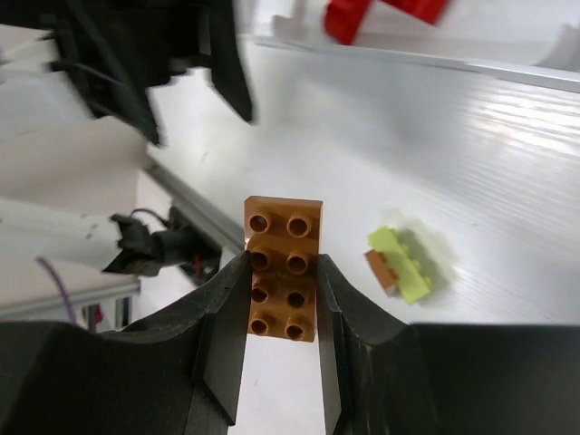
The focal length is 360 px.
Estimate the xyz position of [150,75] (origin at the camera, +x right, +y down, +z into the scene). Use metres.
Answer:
(-0.103, -0.097, 0.246)

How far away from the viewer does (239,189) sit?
509 millimetres

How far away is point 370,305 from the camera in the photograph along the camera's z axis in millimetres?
89

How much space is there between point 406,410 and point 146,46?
0.27m

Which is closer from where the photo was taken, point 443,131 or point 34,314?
point 443,131

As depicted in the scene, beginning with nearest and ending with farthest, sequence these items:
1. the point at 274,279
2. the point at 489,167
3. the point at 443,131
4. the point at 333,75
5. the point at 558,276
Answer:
1. the point at 274,279
2. the point at 558,276
3. the point at 489,167
4. the point at 443,131
5. the point at 333,75

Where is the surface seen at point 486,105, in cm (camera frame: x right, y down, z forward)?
(13.3, -7.8, 25.0)

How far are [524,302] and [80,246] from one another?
0.48 metres

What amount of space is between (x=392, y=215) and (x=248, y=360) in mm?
333

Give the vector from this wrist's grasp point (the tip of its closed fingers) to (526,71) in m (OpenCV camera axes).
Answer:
(0.136, -0.101, 0.051)

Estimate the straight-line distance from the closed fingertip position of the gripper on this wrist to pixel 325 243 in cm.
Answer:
23.9

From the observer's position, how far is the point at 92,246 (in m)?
0.47

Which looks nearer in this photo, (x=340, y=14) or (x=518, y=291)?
(x=518, y=291)

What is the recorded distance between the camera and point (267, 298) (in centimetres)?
14.7

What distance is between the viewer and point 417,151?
294 mm

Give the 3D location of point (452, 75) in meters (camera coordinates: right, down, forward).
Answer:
(0.117, -0.105, 0.266)

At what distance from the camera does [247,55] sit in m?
0.46

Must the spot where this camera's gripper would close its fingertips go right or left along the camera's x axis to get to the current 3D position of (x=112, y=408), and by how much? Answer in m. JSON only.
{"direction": "left", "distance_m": 0.016}

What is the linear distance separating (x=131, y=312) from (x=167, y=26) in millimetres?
912

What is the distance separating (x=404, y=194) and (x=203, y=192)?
0.38 metres

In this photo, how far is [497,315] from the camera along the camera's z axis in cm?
25.6

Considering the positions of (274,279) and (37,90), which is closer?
(274,279)

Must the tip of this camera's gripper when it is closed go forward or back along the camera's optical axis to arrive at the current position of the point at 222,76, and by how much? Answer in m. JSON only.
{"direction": "forward", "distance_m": 0.082}

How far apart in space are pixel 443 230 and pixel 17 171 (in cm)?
75.4

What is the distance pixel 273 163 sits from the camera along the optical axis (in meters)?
0.44

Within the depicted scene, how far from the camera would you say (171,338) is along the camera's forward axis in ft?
0.20

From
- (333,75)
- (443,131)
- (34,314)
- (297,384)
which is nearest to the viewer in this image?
(443,131)
